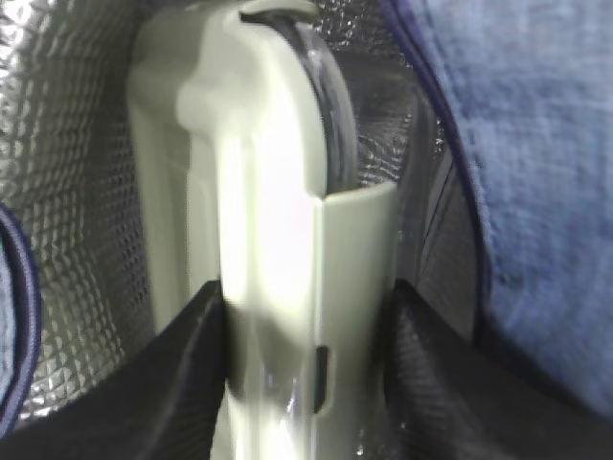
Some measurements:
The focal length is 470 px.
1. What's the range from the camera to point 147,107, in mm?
128mm
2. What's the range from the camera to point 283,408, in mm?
103mm
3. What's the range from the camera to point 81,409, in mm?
68mm
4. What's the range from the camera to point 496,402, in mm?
69mm
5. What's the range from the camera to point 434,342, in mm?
88mm
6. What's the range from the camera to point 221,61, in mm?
94mm
